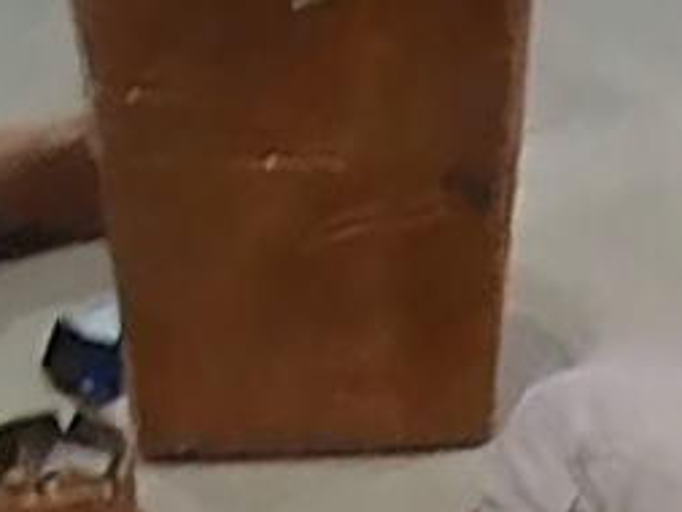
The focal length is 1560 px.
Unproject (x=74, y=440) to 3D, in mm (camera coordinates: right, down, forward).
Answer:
(-131, 91, 762)

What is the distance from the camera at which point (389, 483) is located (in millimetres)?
809

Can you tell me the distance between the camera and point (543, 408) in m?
0.649

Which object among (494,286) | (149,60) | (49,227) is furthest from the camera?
(49,227)

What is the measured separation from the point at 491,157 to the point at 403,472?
17.2 centimetres

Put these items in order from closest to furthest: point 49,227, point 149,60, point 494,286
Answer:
point 149,60, point 494,286, point 49,227

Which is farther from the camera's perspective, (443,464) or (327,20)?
(443,464)

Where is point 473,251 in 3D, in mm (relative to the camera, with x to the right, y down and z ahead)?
(68, -2, 798)

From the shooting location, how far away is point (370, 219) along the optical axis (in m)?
0.769

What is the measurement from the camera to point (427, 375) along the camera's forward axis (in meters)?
0.814

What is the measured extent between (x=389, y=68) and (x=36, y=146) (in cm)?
31.5

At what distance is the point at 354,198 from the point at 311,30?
86 mm

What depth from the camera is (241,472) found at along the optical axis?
780 millimetres

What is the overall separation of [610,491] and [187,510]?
9.77 inches

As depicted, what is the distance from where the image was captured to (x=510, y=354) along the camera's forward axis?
0.819 m

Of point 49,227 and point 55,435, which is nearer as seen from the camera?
point 55,435

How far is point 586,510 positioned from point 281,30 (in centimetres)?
27.0

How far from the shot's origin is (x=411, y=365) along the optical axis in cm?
81.0

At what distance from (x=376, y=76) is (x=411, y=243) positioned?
0.287 feet

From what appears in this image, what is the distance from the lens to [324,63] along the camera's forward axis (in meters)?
0.734

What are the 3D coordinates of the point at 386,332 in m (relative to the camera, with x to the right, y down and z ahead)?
(0.024, 0.039, 0.799)

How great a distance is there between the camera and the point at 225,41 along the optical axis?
28.78 inches
